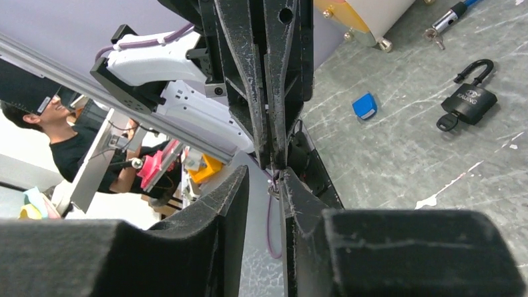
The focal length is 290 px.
Prompt: Which side of the fingers is the black padlock on, and how far over?
Response: 290mm to the right

Prompt: What's the camera depth reading for the black padlock?
Response: 418mm

